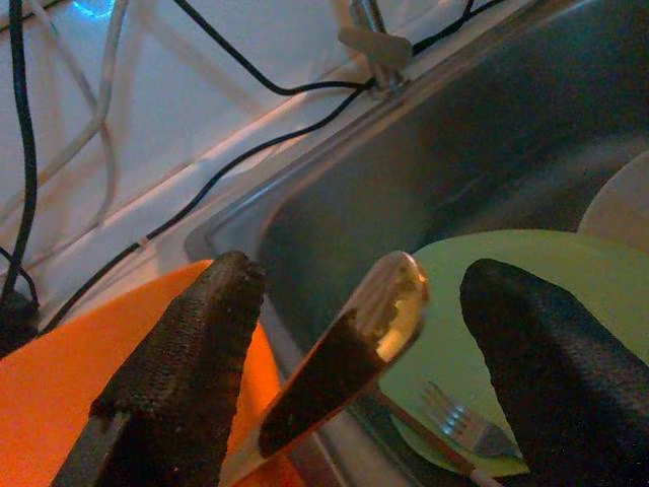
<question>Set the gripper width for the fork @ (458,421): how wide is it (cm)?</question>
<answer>The width of the fork @ (458,421) is 2.6 centimeters.</answer>
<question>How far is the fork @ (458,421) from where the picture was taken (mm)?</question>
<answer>The distance between the lens and the fork @ (458,421) is 317 millimeters.</answer>
